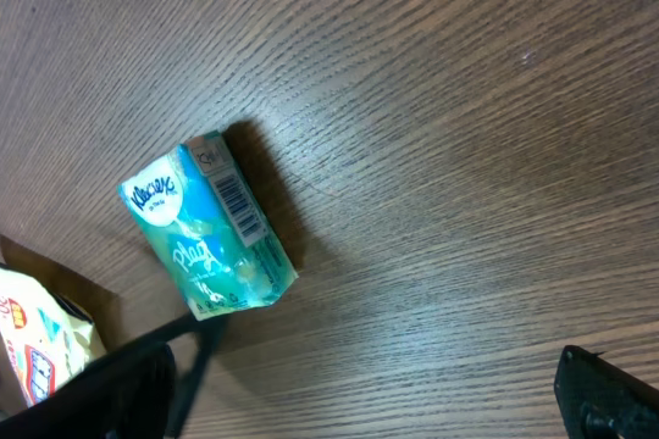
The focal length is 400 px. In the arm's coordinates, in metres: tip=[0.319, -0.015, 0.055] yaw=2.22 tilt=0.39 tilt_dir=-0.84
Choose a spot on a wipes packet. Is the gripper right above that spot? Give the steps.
Wipes packet: pixel (192, 205)
Going straight down, the gripper lands at: (432, 240)
Gap right in the picture ≈ -0.090 m
Gap up in the picture ≈ 0.009 m
Picture right, in the arm's axes = (cos(yaw), sin(yaw)) = (cos(2.22), sin(2.22)) = (-0.605, 0.797)
Picture up, in the arm's axes = (-sin(yaw), cos(yaw)) = (-0.797, -0.605)
Move = gap right × picture right + gap up × picture up = -0.090 × (-0.605, 0.797) + 0.009 × (-0.797, -0.605) = (0.047, -0.077) m
New position = tip + move = (0.319, -0.015) + (0.047, -0.077) = (0.366, -0.092) m
Length of the move = √(0.047² + (-0.077)²) = 0.090 m
Lined up (within 0.02 m)? 0.090 ≥ 0.02, so no
